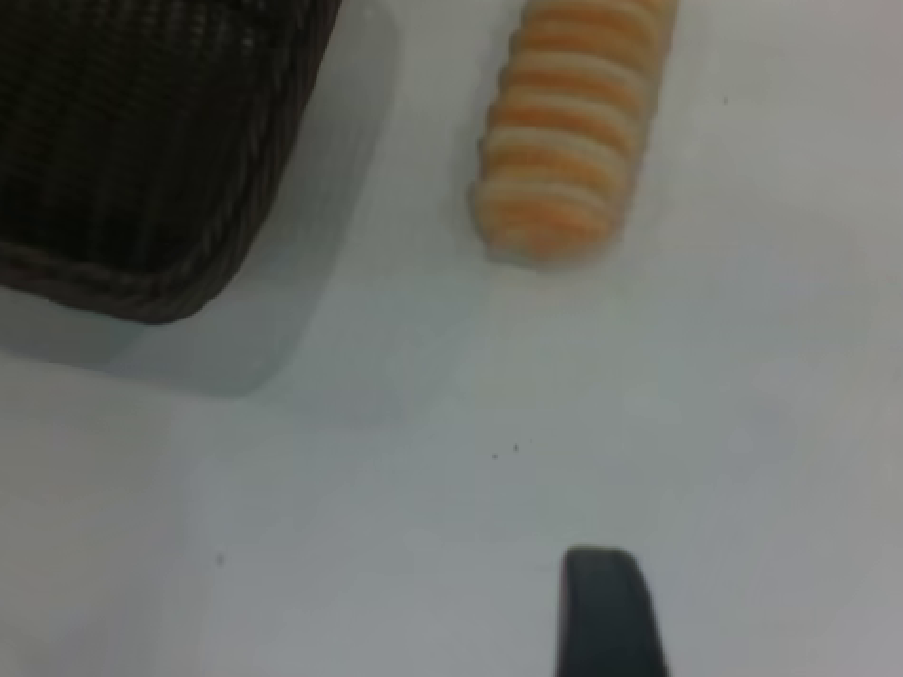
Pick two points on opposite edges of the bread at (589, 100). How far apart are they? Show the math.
Actual span ≈ 6.3 cm
Edge pixels: (499, 78), (652, 117)
Apparent span = √((652 − 499)² + (117 − 78)²) = 158 px
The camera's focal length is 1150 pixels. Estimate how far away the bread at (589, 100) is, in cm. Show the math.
Distance = focal length × actual span ÷ apparent span = 1150 × 6.3 ÷ 158 = 45.9 cm
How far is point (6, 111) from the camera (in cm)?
48.5
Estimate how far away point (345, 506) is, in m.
0.44
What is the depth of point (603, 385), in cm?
45.1
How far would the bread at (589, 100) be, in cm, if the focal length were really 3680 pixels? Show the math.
Distance = focal length × actual span ÷ apparent span = 3680 × 6.3 ÷ 158 = 146.7 cm
